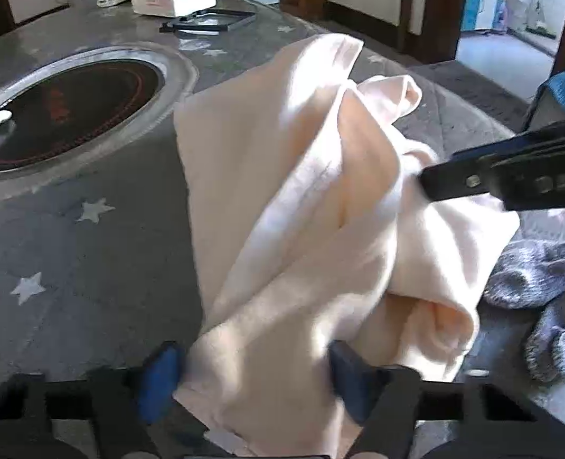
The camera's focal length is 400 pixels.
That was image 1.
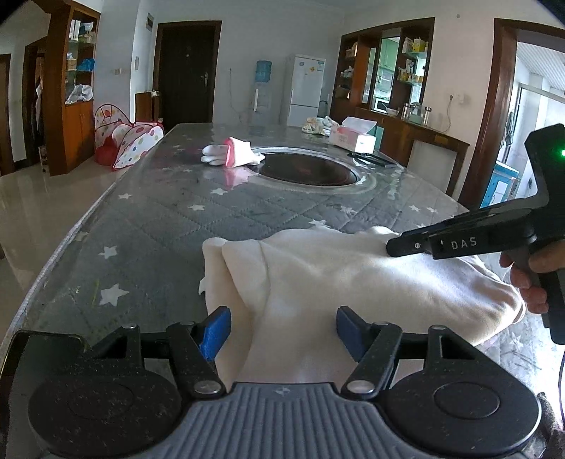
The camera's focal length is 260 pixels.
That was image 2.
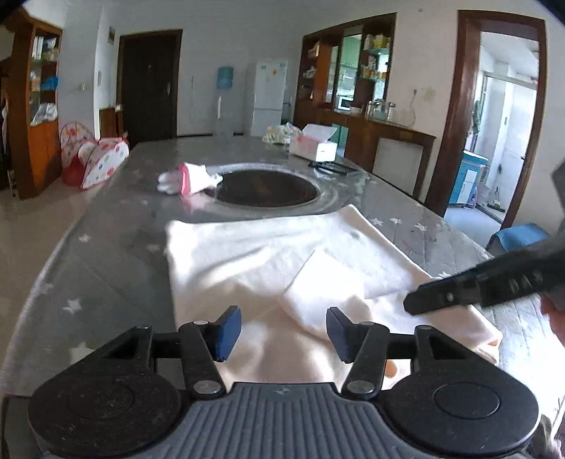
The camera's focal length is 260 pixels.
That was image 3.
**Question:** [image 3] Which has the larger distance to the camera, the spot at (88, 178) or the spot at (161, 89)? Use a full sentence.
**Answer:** Of the two, the spot at (88, 178) and the spot at (161, 89), the farther is the spot at (161, 89).

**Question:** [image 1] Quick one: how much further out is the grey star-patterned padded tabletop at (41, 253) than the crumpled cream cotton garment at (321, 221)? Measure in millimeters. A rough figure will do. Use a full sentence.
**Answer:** Measured from the camera, the grey star-patterned padded tabletop at (41, 253) sits behind the crumpled cream cotton garment at (321, 221) by 48mm.

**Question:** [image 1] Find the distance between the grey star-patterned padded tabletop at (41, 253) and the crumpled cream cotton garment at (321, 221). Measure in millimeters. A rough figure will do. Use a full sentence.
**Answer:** The estimated distance from the crumpled cream cotton garment at (321, 221) to the grey star-patterned padded tabletop at (41, 253) is 177mm.

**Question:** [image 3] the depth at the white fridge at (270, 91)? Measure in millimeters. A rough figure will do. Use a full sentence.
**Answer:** The distance from the camera to the white fridge at (270, 91) is 3512mm.

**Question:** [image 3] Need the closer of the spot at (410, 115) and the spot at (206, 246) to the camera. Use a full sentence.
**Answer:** Of the spot at (410, 115) and the spot at (206, 246), nearest the camera position is the spot at (206, 246).

